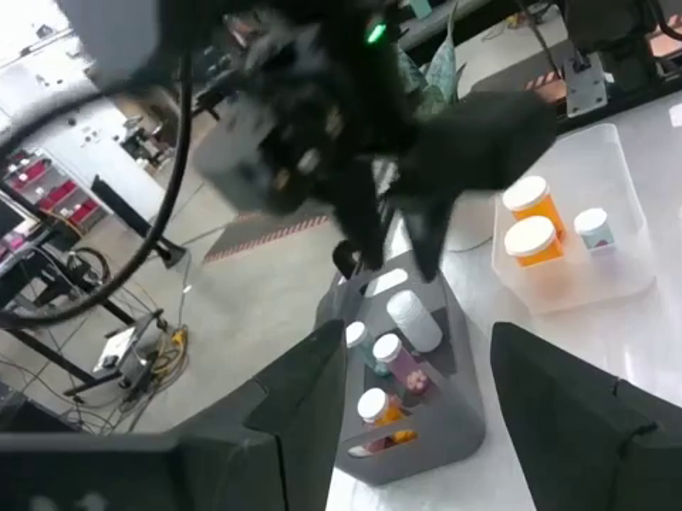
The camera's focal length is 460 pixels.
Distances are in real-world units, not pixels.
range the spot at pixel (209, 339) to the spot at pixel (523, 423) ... 118.3 inches
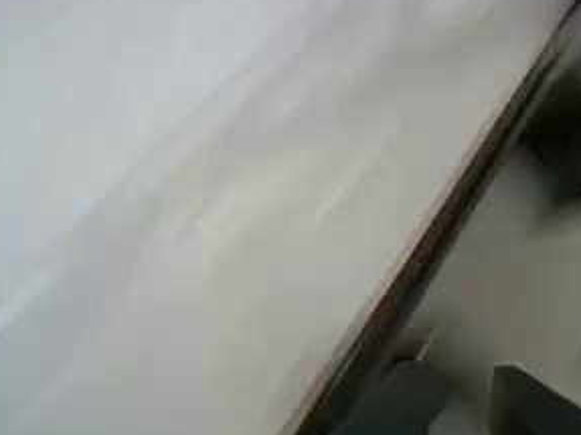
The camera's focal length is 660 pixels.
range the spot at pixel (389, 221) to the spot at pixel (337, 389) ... 3.9 inches
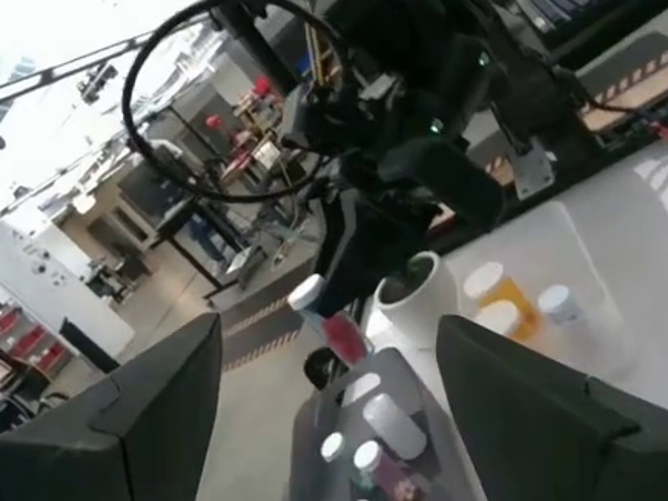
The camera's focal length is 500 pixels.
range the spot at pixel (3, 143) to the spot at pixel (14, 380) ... 107.9 inches
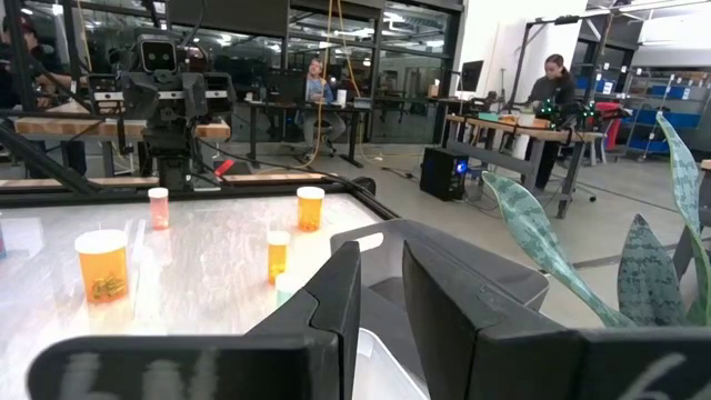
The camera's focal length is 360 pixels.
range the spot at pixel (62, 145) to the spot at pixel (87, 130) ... 5.1 inches
